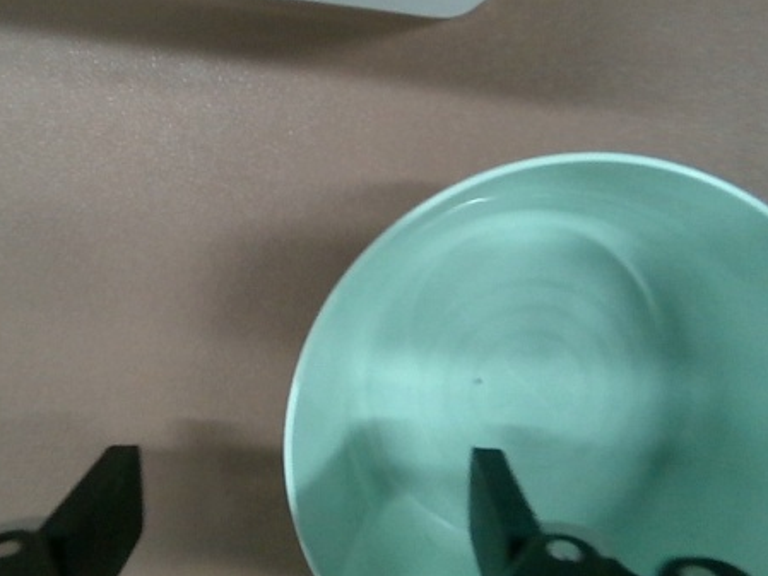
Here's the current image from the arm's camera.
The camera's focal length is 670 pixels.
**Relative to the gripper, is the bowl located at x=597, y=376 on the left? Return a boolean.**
false

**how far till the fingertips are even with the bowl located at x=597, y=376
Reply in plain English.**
Along where the gripper points, the separation between its tips and the bowl located at x=597, y=376 is 1.6 cm.

